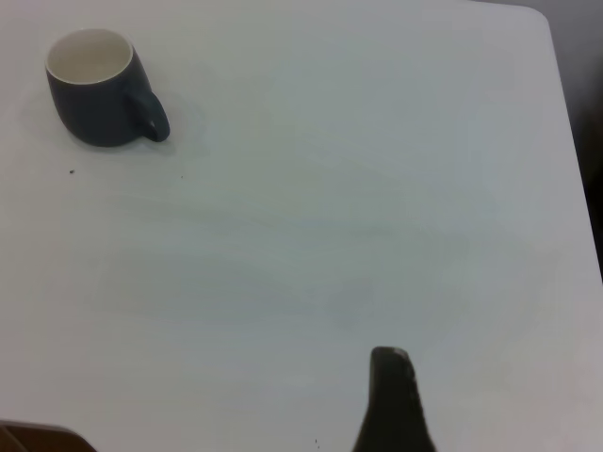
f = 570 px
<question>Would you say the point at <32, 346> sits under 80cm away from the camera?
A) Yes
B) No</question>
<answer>A) Yes</answer>
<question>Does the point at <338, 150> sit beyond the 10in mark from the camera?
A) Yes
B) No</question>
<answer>A) Yes</answer>
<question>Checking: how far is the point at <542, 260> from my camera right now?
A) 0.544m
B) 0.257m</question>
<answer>A) 0.544m</answer>
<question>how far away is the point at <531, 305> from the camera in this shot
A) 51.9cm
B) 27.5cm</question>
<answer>A) 51.9cm</answer>
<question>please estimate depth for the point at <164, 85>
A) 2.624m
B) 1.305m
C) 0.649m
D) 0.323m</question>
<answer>C) 0.649m</answer>
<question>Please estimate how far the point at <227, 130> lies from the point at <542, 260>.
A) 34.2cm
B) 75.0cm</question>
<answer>A) 34.2cm</answer>
